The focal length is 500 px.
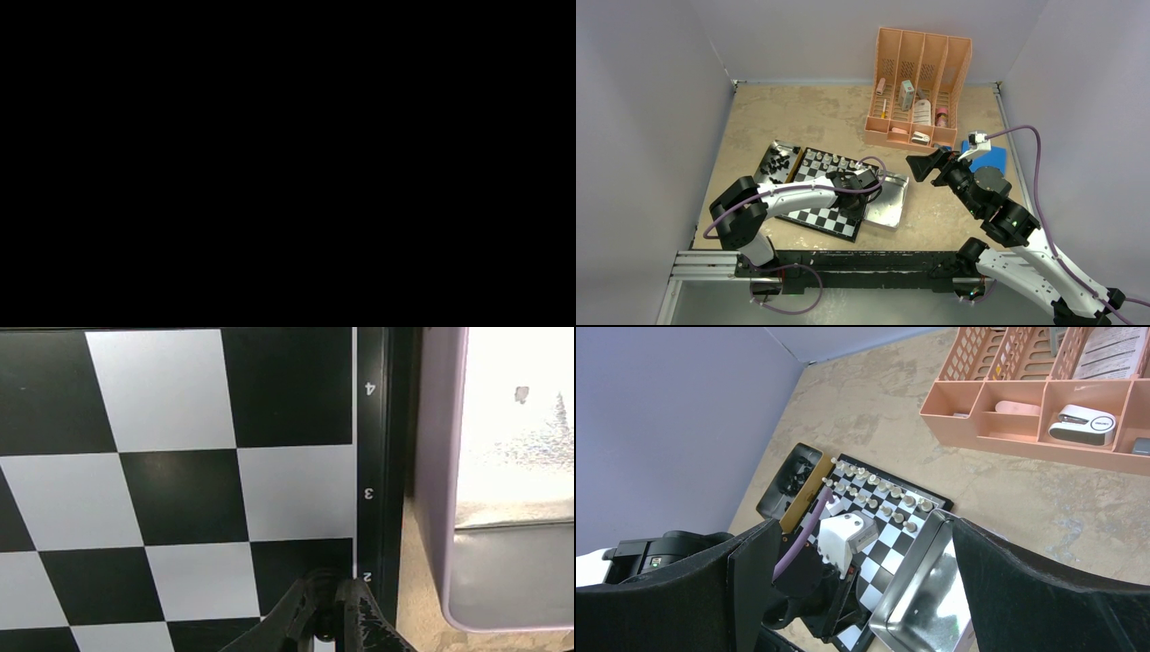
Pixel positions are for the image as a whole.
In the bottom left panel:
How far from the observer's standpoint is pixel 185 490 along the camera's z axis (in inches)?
5.80

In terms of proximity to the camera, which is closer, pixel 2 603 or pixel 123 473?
pixel 123 473

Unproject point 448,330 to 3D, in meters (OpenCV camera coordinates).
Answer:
(0.032, -0.031, 0.096)

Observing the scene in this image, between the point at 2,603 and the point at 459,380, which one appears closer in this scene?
the point at 459,380

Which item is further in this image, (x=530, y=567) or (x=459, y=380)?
(x=530, y=567)

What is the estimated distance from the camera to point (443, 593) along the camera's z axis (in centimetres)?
11.9

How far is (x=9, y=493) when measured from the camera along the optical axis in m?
0.15

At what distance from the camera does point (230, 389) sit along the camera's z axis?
13.2cm

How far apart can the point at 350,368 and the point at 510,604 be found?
7.7 centimetres

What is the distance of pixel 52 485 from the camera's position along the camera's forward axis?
0.488 feet

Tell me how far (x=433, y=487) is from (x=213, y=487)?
62mm

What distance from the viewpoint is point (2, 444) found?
14.3 centimetres

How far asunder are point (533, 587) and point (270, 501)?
0.266ft

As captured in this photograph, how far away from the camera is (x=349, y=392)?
0.13m

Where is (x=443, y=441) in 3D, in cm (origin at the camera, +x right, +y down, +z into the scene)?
(3.4, -1.1, 10.5)

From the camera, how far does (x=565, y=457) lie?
0.15 m

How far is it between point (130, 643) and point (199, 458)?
7.8 cm
